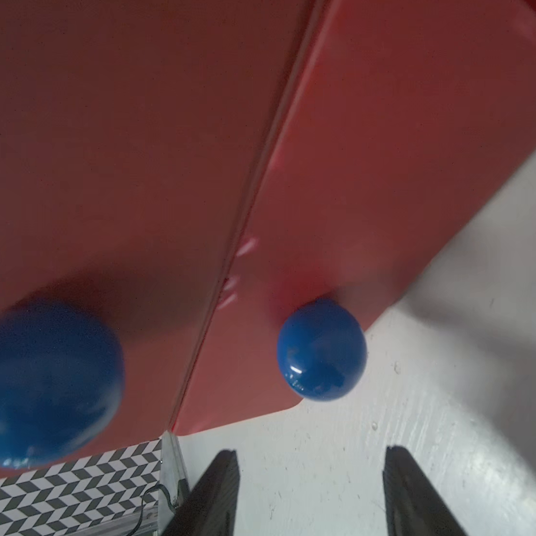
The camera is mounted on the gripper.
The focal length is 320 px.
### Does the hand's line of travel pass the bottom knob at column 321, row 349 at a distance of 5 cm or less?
Yes

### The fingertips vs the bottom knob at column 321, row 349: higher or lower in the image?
In the image, the fingertips appear lower than the bottom knob at column 321, row 349.

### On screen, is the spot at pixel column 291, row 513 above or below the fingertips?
The spot at pixel column 291, row 513 appears below the fingertips in the picture.

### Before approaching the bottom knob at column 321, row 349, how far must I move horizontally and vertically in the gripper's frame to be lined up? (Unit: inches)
Shift 0.3 in to the right and 1.0 in up.

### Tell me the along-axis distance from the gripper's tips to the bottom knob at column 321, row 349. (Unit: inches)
0.5 in ahead.

